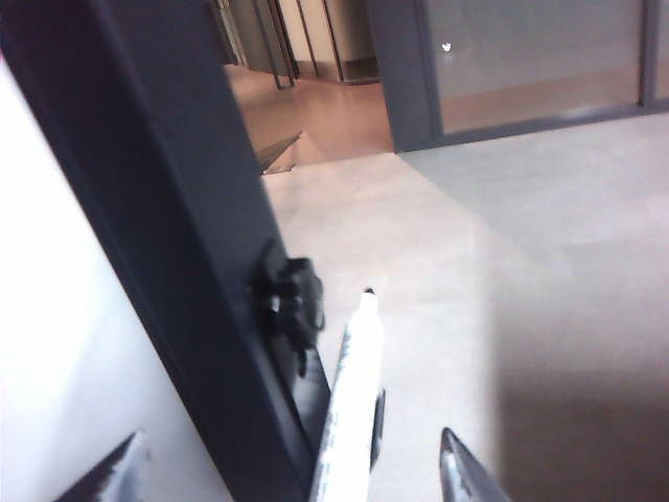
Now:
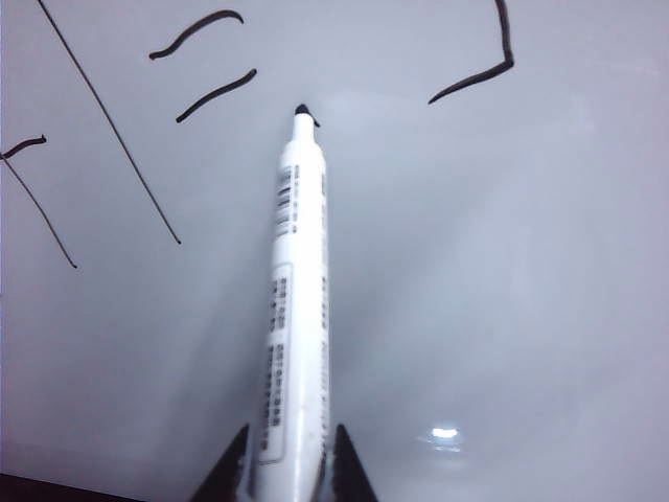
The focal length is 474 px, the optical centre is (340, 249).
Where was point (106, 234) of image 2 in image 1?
out of view
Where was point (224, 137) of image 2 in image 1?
out of view
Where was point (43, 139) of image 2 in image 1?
out of view
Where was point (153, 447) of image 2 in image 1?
out of view
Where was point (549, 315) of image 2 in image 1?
out of view
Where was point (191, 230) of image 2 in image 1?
out of view
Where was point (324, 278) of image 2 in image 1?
out of view
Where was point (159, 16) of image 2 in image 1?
out of view
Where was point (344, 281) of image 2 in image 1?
out of view
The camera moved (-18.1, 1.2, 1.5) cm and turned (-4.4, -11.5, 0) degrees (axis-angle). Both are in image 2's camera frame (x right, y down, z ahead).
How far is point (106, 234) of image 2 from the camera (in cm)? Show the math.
Same point in image 1: out of view, so can't triangulate
Depth ≈ 22.9 cm
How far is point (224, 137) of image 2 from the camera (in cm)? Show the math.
Same point in image 1: out of view, so can't triangulate
Depth ≈ 17.6 cm
